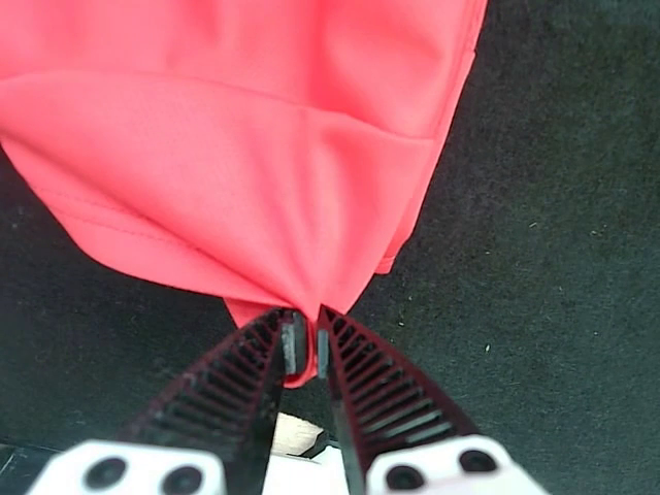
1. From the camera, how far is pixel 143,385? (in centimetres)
22.3 centimetres
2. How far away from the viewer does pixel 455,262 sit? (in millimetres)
186 millimetres
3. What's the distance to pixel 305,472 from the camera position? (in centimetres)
23.9 centimetres
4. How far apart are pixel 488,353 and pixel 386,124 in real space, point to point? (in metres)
0.116 metres
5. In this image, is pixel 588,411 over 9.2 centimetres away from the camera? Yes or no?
yes
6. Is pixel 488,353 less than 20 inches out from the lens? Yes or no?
yes
